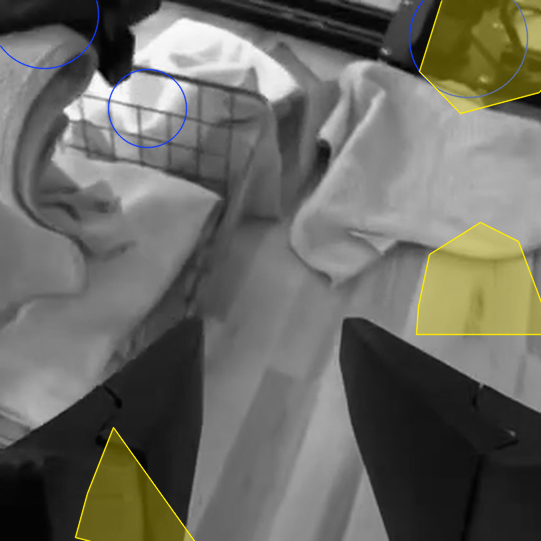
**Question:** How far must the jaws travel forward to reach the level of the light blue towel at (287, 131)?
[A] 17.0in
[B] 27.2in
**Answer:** A

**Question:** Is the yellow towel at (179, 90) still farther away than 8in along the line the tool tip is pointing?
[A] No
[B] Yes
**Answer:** B

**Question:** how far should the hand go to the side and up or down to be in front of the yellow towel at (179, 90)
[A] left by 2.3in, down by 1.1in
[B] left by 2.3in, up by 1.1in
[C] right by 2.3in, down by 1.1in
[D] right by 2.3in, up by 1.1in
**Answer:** B

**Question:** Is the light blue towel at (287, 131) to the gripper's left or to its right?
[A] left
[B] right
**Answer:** B

